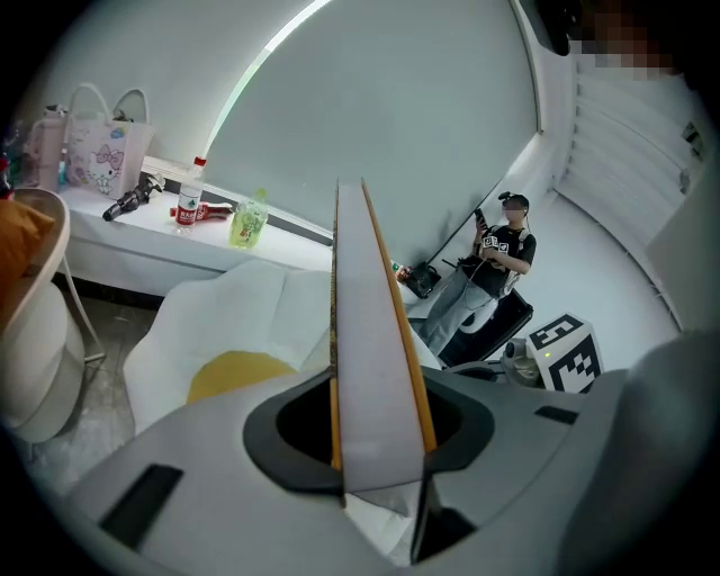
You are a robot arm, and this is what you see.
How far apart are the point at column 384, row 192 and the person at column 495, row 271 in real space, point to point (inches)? 34.6in
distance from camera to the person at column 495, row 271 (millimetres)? 957mm
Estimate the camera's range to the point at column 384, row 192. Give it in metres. 0.787m
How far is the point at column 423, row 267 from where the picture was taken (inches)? 56.2in
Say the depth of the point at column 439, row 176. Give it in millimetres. 852mm
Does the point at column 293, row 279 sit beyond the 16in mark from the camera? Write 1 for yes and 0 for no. 1
